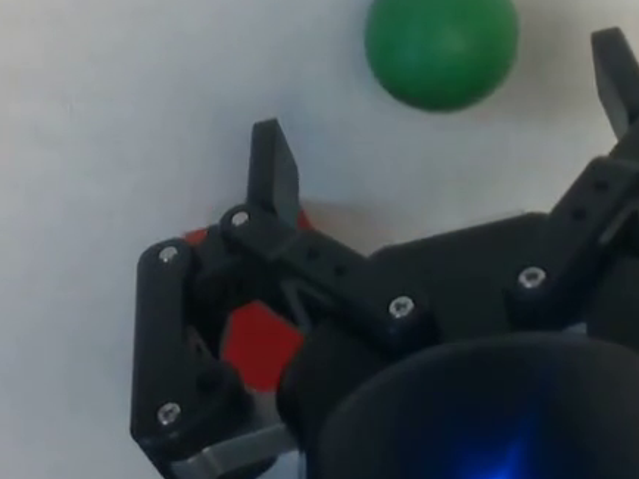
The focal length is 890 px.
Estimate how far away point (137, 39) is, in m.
0.297
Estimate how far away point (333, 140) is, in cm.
31.4
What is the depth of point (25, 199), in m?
0.345
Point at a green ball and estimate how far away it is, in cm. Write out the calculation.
Pixel: (442, 30)
Endpoints: (365, 33), (517, 33)
Span in the image = 517 - 365 = 152 px
Physical span ≈ 4.2 cm
Depth = focal length × physical span / span in the image = 890 × 4.2 / 152 = 24.6 cm
